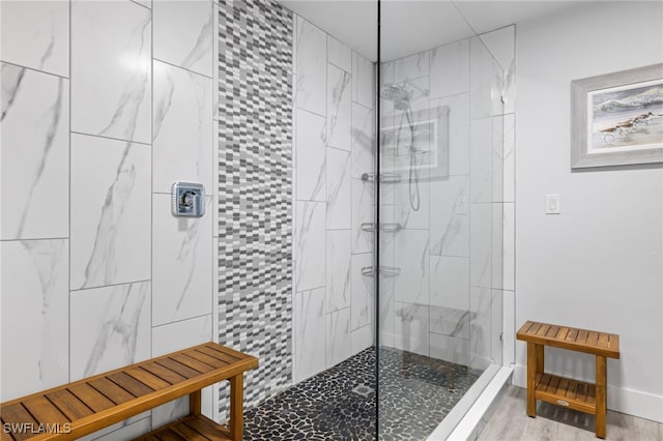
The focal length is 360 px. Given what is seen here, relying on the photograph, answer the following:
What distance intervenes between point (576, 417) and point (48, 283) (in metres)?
2.77

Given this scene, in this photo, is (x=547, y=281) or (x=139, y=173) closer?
(x=139, y=173)

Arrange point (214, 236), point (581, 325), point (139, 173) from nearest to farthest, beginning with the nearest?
point (139, 173) → point (214, 236) → point (581, 325)

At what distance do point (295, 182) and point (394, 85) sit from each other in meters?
1.07

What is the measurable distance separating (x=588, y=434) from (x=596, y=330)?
60 centimetres

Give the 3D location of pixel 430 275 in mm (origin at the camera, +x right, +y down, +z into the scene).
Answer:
(472, 264, 1712)

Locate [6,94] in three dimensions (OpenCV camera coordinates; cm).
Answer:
(-112, -43, 123)

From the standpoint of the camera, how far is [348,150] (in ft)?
9.59

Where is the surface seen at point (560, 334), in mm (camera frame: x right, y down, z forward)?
(1358, 677, 2125)

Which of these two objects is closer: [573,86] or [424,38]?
[424,38]

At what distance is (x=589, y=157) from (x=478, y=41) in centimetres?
99

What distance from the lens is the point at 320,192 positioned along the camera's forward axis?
262 cm

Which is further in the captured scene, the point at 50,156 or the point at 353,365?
the point at 353,365

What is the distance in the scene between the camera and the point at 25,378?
50.2 inches

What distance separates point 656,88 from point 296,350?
2.67m

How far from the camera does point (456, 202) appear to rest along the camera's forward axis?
190 centimetres

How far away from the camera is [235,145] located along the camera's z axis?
2.02 m

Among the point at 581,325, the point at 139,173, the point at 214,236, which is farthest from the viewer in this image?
the point at 581,325

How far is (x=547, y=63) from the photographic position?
2381mm

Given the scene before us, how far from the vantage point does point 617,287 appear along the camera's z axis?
2.16 metres

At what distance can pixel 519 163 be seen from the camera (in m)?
2.49

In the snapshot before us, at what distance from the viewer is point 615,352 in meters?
1.86

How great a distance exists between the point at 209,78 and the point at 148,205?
2.44 feet
